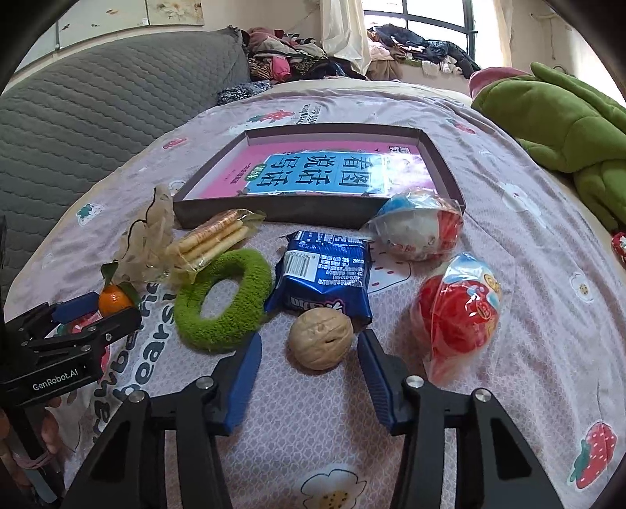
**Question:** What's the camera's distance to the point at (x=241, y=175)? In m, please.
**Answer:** Maybe 0.30 metres.

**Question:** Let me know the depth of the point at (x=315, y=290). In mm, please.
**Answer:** Close to 132 millimetres.

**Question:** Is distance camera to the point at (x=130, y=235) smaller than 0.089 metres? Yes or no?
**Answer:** no

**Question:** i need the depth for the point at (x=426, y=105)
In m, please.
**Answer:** Roughly 0.50 metres from the viewpoint.

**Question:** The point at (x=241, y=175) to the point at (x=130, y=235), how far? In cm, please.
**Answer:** Roughly 18 centimetres.

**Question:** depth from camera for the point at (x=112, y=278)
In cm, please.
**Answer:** It's about 15 centimetres away.

